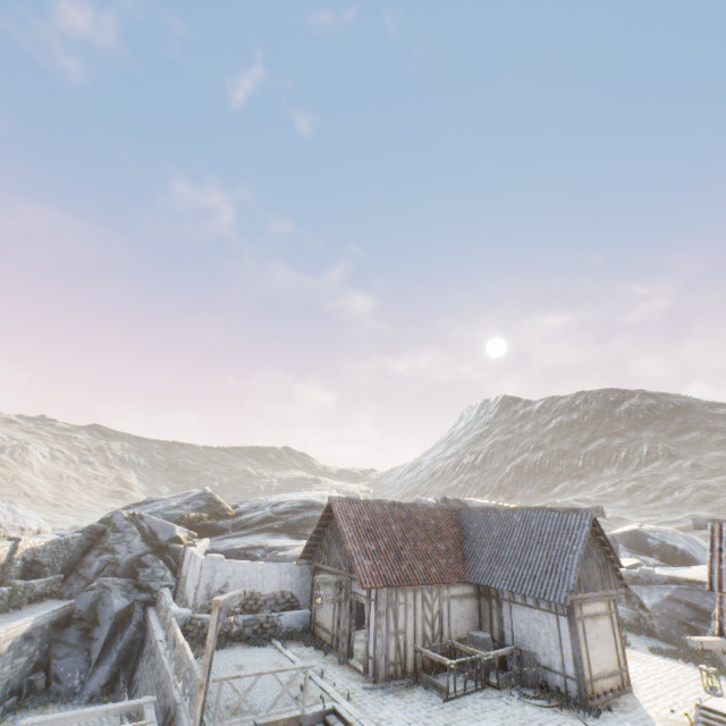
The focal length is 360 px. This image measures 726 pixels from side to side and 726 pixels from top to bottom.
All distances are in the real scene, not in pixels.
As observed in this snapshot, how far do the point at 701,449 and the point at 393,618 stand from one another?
95.3 m

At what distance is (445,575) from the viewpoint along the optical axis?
15.2 meters

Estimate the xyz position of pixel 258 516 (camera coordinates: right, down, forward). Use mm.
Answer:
(-9124, 13365, 31562)

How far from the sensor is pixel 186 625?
15227mm

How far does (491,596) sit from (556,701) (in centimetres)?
374

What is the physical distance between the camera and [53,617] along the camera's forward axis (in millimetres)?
18125

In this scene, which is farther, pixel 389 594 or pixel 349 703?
pixel 389 594

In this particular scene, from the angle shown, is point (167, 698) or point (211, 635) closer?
point (211, 635)

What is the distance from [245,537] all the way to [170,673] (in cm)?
1691

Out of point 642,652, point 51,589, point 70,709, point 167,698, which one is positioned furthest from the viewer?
point 51,589

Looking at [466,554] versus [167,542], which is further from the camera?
[167,542]

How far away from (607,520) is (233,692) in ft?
199

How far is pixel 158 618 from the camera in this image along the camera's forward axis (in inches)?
714

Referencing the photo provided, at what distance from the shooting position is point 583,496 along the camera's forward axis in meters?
73.4

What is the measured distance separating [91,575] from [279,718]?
57.0 ft

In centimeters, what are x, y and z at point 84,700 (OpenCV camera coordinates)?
(-1271, 1540, 1656)

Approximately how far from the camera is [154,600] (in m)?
20.2

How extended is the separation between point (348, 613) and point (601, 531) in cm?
1066

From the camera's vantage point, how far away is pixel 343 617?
14.5 meters

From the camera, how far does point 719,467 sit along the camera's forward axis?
68.1 m

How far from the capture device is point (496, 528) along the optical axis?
1697cm

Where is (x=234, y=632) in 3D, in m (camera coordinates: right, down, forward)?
(-5.59, 11.71, 15.77)

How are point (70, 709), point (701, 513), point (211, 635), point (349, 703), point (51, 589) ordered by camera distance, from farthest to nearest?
1. point (701, 513)
2. point (51, 589)
3. point (70, 709)
4. point (349, 703)
5. point (211, 635)
